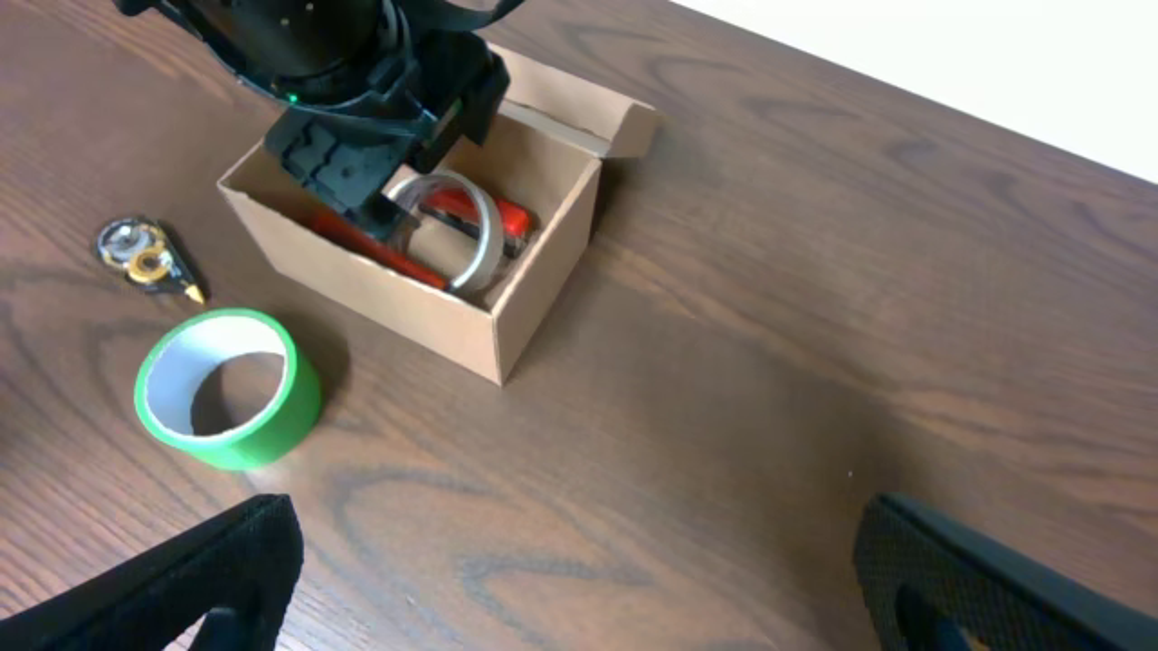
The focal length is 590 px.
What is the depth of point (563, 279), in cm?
43.2
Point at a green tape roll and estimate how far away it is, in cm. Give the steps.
Pixel: (230, 333)
Edge pixels: (178, 328), (275, 459)
Apparent span = sqrt((275 - 178)^2 + (459 - 328)^2) = 163 px
True span ≈ 9.8 cm
Depth = focal length * true span / apparent span = 590 * 9.8 / 163 = 35.5 cm
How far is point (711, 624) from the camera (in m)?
0.341
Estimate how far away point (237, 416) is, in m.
0.379
